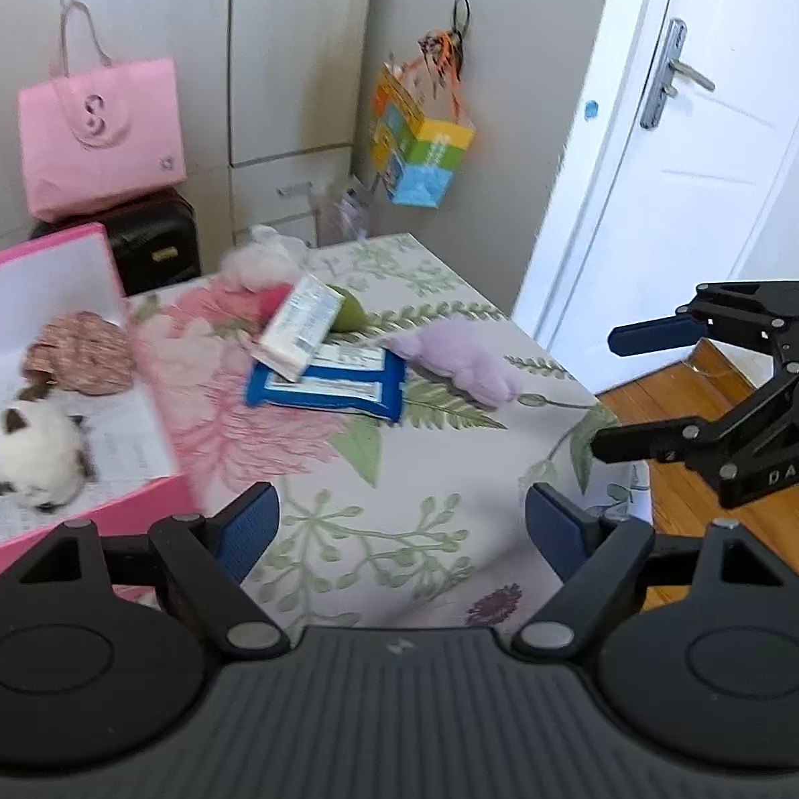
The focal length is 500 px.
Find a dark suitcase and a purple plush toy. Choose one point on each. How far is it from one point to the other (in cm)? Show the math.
Dark suitcase: pixel (151, 230), depth ≈ 82.1 cm
Purple plush toy: pixel (449, 349), depth ≈ 42.4 cm
Gap in the image plane ≈ 55.5 cm
Depth gap = 82.1 − 42.4 = 39.7 cm
Straight-line distance = √(gap in the image plane² + depth gap²) = √(55.5² + 39.7²) = 68.2 cm
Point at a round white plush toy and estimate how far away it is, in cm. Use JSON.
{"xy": [39, 467], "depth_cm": 25.7}
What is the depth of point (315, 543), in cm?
31.9
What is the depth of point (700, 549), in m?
0.080
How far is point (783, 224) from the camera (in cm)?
114.9
